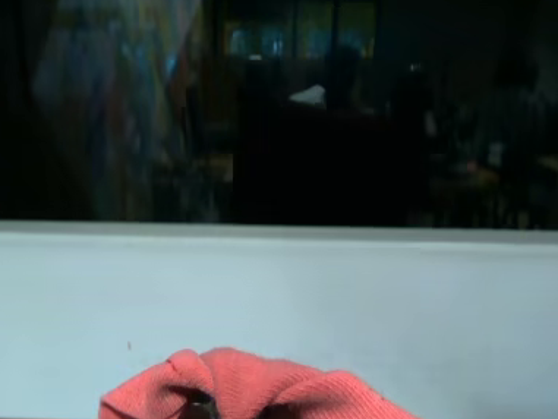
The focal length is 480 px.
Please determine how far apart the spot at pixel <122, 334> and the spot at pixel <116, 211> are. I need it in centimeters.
Roughly 21.7 centimetres in a straight line.
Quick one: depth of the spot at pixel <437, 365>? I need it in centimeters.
84.1 centimetres.
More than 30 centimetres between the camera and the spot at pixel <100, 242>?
yes
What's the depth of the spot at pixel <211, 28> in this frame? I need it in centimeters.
It's about 69.4 centimetres away.
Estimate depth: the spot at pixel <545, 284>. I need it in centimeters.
I'd say 80.4 centimetres.
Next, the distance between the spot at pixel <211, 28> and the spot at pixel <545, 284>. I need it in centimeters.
66.4 centimetres or so.
